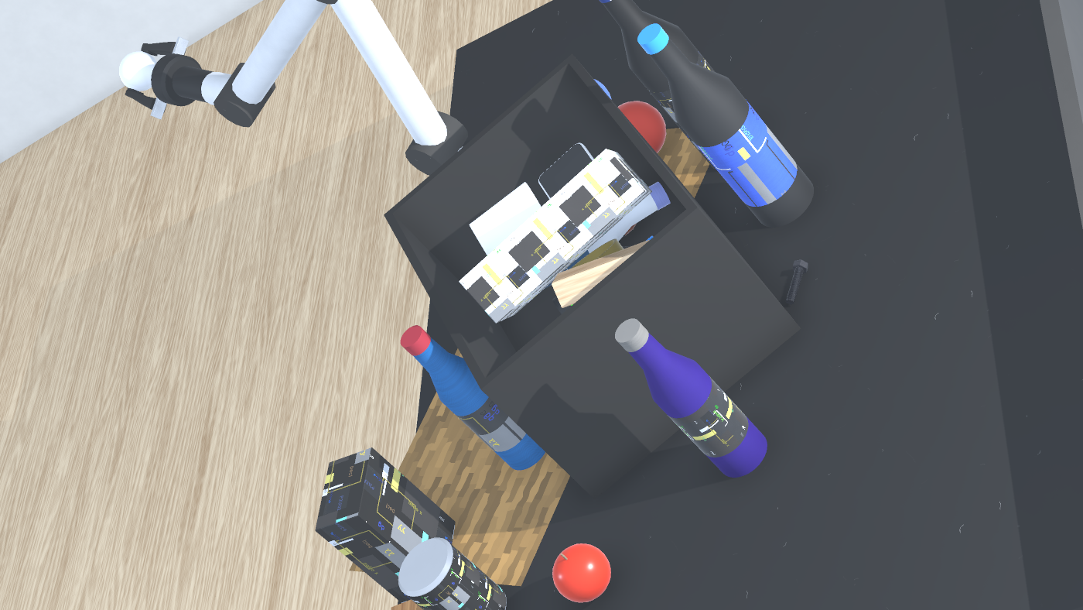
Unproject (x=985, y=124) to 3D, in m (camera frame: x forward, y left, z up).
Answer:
(2.399, -0.499, 0.203)

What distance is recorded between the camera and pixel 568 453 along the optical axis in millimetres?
2357

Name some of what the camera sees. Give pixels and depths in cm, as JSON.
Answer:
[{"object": "cup", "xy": [504, 217], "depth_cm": 251.1}, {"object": "bolt", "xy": [796, 279], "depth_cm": 241.1}]

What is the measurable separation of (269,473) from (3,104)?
2068mm

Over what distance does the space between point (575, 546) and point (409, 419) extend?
2.035 meters

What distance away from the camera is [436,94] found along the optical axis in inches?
197.22

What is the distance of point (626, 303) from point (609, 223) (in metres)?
0.098

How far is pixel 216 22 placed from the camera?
5.893 m

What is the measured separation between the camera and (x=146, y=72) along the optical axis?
3033 millimetres

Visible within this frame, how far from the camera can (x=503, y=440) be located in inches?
97.20

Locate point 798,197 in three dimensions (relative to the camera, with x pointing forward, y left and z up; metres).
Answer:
(2.481, -0.298, 0.124)

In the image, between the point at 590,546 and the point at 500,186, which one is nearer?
the point at 590,546

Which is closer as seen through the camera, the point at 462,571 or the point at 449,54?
the point at 462,571

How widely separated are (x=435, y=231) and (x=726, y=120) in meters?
0.424

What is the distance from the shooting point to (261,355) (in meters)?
4.768

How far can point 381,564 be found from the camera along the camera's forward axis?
243.2 centimetres

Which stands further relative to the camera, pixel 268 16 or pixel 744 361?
pixel 268 16

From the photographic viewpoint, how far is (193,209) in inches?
211.06
